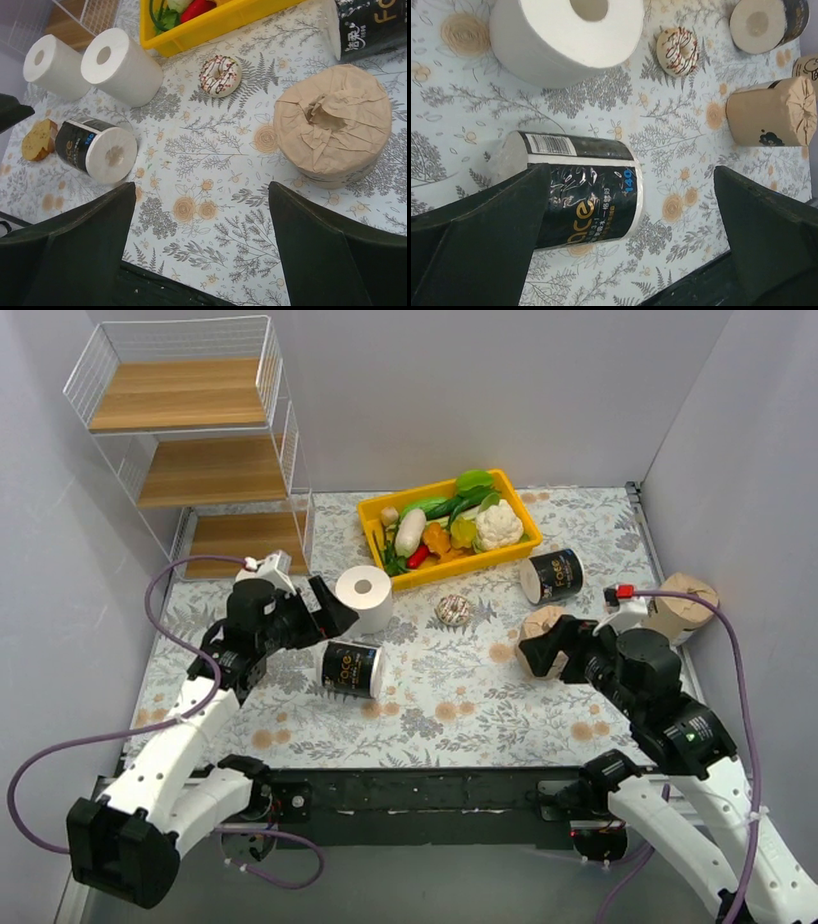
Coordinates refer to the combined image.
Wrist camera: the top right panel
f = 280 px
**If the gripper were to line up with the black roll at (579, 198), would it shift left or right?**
Left.

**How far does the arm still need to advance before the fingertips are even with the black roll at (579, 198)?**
Approximately 0.02 metres.

